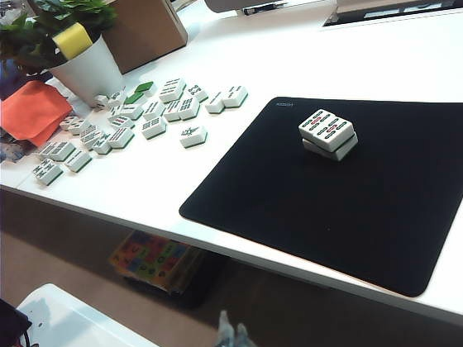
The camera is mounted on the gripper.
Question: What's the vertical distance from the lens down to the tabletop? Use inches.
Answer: approx. 13.7 inches

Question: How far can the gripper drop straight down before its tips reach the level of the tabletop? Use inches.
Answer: approx. 10.4 inches

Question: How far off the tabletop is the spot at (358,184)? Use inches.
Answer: approx. 0.0 inches

